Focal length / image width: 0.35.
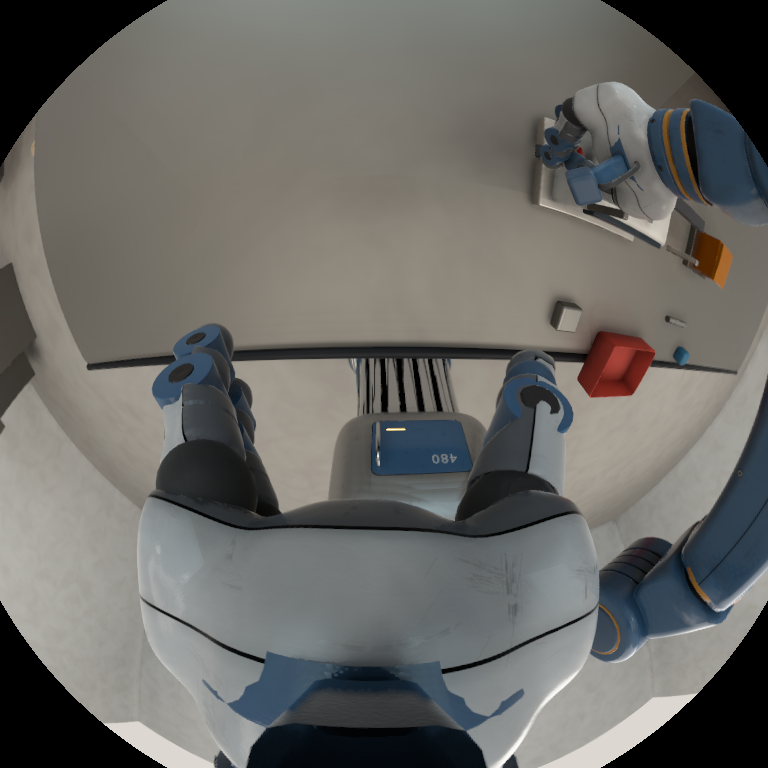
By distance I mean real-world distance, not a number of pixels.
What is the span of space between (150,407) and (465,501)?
2637mm

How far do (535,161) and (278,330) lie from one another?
1.437 ft

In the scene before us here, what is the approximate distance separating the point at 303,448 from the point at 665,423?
4.304 meters

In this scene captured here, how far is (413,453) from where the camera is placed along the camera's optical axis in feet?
1.544

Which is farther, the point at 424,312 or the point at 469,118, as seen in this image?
the point at 424,312

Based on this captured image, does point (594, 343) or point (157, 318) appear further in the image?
point (594, 343)

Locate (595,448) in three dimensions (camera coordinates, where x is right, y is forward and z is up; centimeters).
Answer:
(226.7, 215.9, -69.1)

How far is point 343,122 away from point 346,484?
1.739ft

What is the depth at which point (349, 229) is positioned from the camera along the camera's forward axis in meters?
0.288

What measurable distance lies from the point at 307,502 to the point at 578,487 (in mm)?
3503

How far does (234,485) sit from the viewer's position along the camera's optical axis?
0.149ft

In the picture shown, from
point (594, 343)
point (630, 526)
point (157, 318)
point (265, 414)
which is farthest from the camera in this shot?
point (630, 526)

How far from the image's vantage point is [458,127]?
199 mm

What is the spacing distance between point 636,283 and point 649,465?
5091 mm

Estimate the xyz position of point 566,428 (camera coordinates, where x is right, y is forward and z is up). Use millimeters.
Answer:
(56, 67, -14)

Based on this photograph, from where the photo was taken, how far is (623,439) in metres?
2.120

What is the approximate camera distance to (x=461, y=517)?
0.193ft

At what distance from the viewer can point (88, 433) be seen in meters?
2.085

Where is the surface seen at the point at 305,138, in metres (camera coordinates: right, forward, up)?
(-0.092, 0.207, 0.287)

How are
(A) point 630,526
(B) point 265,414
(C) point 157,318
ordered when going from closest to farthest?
1. (C) point 157,318
2. (B) point 265,414
3. (A) point 630,526

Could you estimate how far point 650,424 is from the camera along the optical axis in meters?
2.001

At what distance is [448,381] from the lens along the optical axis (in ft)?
2.388

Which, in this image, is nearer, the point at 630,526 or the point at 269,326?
the point at 269,326
